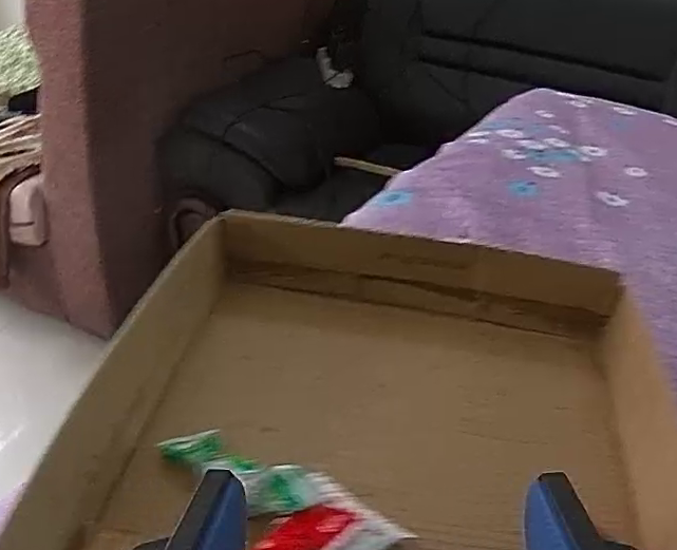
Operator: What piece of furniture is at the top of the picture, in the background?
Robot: A black sofa
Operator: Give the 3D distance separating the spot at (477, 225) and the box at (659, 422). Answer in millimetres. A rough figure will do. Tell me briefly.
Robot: Around 197 mm.
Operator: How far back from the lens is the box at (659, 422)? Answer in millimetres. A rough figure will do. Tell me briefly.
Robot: Close to 222 mm.
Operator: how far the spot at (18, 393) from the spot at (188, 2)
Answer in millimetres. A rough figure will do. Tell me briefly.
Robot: About 943 mm.
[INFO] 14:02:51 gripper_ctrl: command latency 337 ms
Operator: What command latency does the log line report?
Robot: 337 ms
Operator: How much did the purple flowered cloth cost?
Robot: The photo can't tell us what the cloth cost.
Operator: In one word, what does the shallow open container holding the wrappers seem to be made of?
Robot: Cardboard
